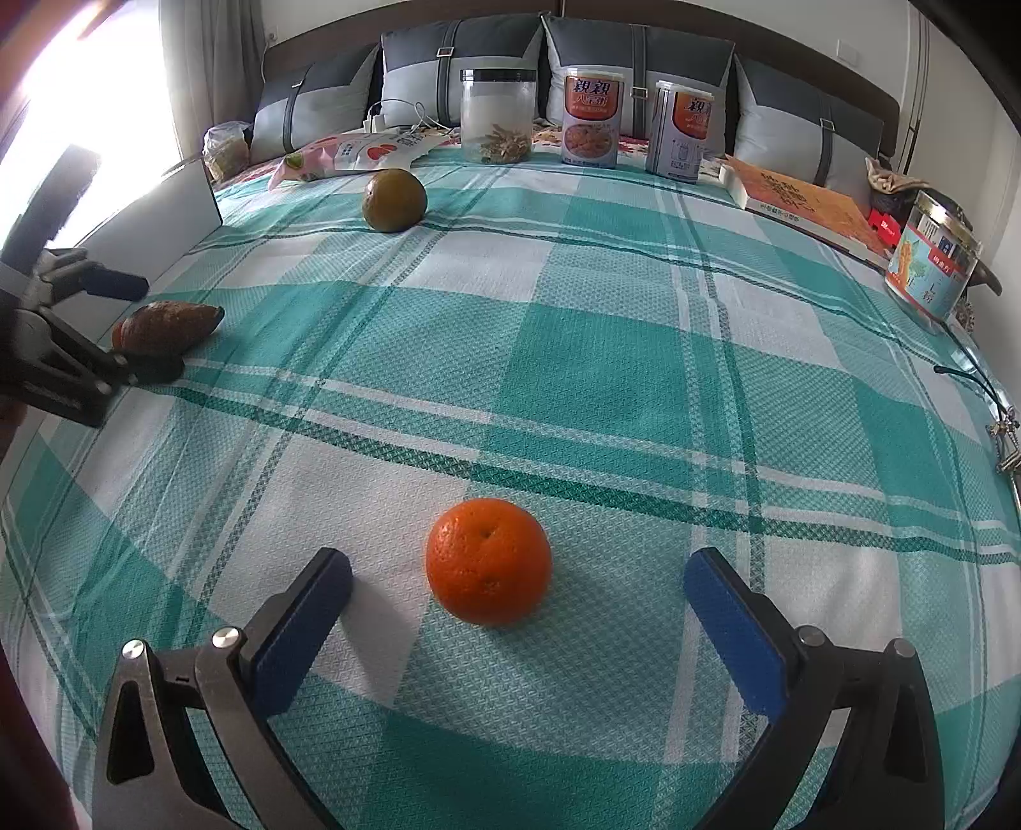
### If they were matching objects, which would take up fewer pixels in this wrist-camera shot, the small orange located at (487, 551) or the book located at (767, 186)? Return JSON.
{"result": "the book"}

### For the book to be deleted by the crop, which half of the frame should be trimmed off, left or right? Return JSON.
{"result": "right"}

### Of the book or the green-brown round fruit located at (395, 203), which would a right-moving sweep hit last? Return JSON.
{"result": "the book"}

